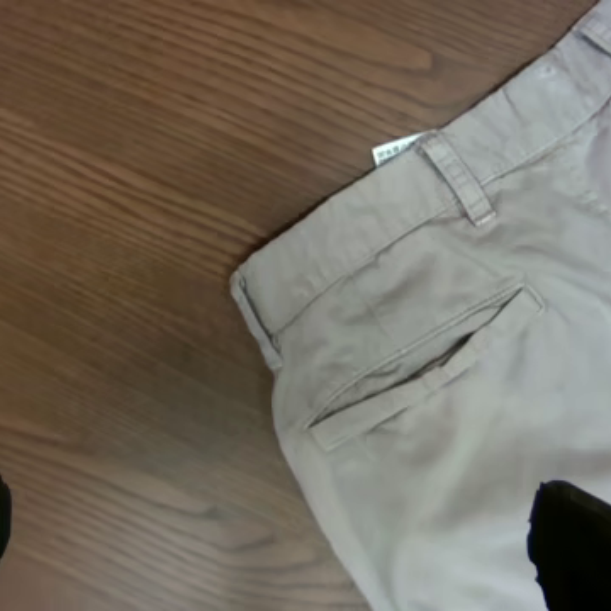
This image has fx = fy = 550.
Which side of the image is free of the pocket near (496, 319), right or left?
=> left
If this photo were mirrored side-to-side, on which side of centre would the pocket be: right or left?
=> left
